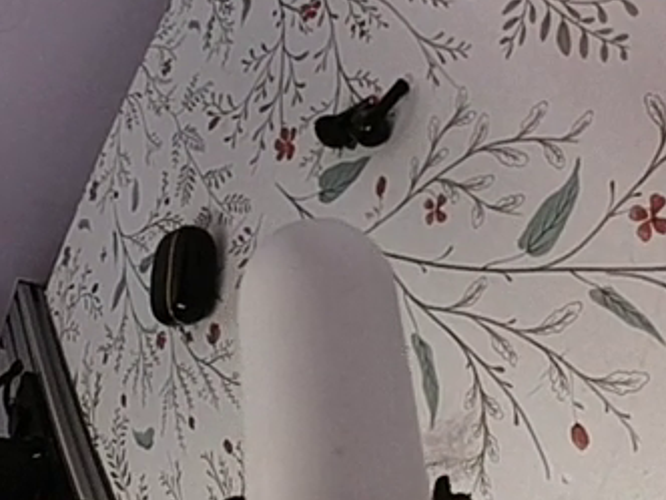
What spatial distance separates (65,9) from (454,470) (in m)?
0.489

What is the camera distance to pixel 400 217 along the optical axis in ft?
0.883

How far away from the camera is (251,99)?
14.62 inches

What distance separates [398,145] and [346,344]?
19.9cm

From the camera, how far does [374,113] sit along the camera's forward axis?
10.85 inches

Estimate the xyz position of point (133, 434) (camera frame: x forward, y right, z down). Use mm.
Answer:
(395, -120, 114)

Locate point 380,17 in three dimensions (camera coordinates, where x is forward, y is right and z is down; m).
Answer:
(0.302, 0.022, -0.107)

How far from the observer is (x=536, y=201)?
0.729ft

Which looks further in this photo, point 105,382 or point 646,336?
point 105,382

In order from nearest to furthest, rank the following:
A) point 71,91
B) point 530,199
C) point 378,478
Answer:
point 378,478, point 530,199, point 71,91

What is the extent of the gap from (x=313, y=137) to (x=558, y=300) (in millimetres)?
154

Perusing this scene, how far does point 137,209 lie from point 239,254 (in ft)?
0.454

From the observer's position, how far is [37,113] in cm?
56.1

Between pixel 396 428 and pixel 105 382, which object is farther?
pixel 105 382

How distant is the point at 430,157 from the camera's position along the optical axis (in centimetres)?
26.2

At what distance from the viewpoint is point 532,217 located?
223 millimetres

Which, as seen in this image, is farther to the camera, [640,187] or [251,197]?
[251,197]

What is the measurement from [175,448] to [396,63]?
0.231 metres

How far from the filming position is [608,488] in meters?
0.182

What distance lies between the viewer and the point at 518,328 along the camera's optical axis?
0.717 feet

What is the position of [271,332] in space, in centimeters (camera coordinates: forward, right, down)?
(8.9, -0.8, 1.1)

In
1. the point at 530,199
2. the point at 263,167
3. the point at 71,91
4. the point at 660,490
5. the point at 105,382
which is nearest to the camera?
the point at 660,490

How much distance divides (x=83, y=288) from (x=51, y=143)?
163mm
